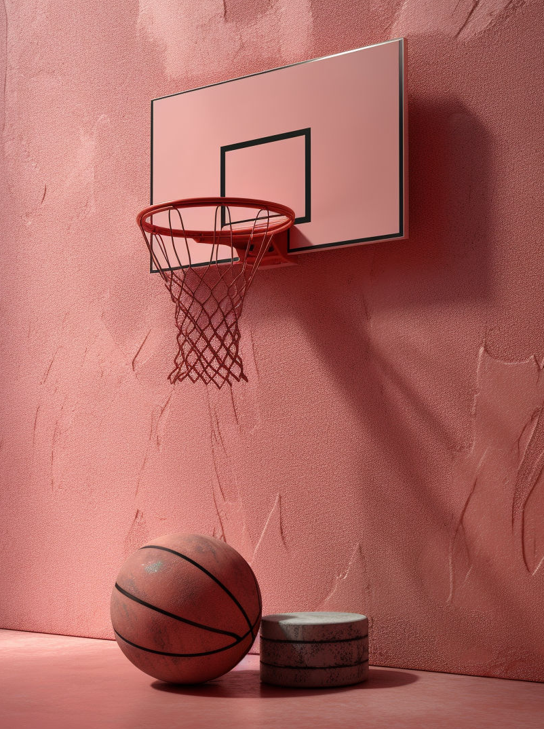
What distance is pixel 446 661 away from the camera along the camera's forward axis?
2.97 meters

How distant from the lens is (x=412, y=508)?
307 cm

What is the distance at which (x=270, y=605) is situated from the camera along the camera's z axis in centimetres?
330

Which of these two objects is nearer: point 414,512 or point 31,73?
point 414,512

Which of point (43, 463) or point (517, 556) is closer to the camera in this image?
point (517, 556)

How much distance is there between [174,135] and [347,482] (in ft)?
4.85

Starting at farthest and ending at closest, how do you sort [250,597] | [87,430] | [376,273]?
[87,430], [376,273], [250,597]

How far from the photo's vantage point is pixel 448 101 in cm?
312

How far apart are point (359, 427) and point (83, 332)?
1.33 meters

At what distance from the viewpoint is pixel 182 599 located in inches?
101

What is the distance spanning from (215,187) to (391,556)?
147cm

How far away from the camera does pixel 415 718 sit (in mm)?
2345

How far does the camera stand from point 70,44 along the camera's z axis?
4039mm

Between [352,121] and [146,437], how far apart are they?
1444 millimetres

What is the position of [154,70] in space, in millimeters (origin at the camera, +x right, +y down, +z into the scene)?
(-478, -1202, 3778)

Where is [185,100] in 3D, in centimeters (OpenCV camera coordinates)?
(-33, -101, 355)

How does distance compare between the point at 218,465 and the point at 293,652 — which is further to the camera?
the point at 218,465

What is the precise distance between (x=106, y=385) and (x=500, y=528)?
1.70 metres

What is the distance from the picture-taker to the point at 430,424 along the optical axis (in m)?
3.06

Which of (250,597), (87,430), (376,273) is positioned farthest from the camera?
(87,430)

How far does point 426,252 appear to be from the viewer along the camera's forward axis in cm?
312

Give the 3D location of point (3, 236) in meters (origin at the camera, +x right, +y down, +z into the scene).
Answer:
(-1.21, -0.58, 4.16)

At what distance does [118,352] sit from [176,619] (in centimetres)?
146
